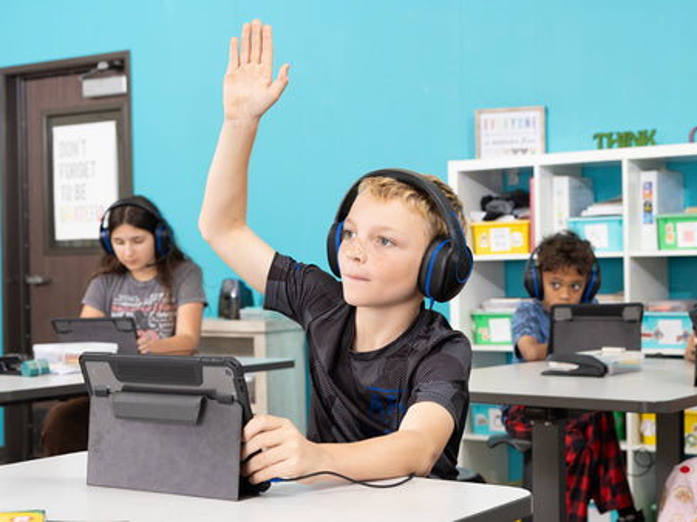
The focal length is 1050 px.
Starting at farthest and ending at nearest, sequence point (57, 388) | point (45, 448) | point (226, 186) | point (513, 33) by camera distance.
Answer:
point (513, 33) → point (45, 448) → point (57, 388) → point (226, 186)

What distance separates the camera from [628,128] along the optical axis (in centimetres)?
443

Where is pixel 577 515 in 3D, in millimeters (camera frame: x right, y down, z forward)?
(692, 769, 3198)

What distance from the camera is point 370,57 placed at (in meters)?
5.04

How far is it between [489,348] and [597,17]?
148cm

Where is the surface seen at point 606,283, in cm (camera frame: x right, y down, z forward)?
(110, 10, 450)

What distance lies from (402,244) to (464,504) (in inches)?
19.6

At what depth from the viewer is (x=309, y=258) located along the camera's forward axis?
519 cm

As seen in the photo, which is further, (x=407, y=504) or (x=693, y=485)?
(x=693, y=485)

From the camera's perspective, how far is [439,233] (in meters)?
1.71

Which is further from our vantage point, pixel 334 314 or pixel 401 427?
pixel 334 314

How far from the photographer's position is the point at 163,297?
397 centimetres

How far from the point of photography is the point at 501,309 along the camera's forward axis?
443 centimetres

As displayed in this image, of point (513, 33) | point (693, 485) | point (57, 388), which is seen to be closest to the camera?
point (693, 485)

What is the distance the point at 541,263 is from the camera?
3.61 meters

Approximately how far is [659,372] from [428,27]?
2.42 metres

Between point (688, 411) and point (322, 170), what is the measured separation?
211 centimetres

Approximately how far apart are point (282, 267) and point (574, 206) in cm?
270

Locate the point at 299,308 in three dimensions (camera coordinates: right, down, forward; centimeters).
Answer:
(-9, 8, 183)

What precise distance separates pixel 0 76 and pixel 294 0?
1971 mm

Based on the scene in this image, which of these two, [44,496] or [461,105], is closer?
[44,496]

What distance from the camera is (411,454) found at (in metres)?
1.41

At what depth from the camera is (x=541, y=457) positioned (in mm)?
2606
